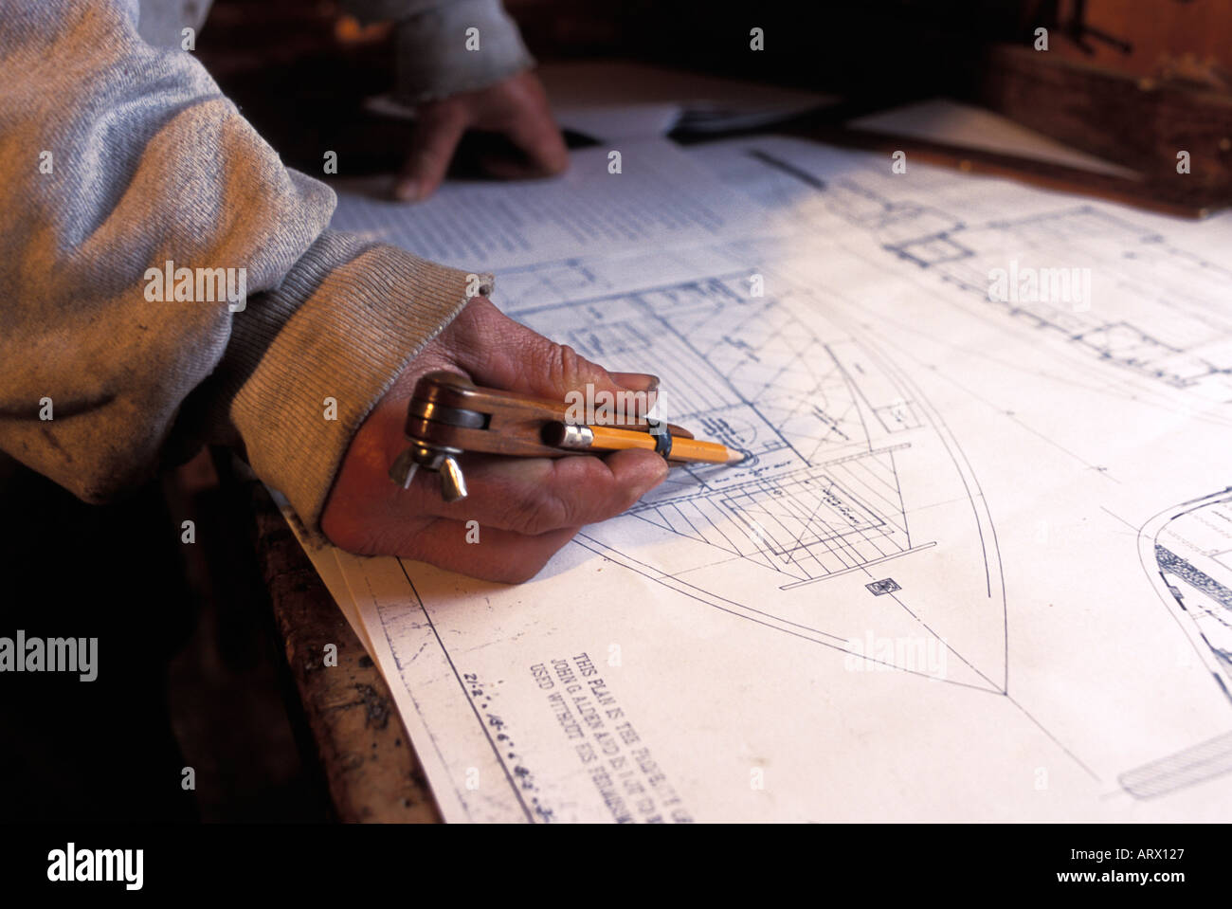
If you stretched a string from the pencil @ <637, 440> straight to the ribbed knit cuff @ <329, 356>, how long would it be?
Answer: 0.109 meters.
How far is point <948, 639> away from point <583, 433>?
Answer: 0.136 meters.
Distance between point <763, 736> and point <9, 216> please
Answer: 0.301 meters.
What depth would a depth sensor at the camera report for the ribbed knit cuff @ <329, 356>?
Answer: 0.455 meters.
the pencil @ <637, 440> vs point <763, 736>, which is further away
Answer: The pencil @ <637, 440>.
Are the camera and point <9, 216> separated by more than 0.8 meters?
Answer: No.
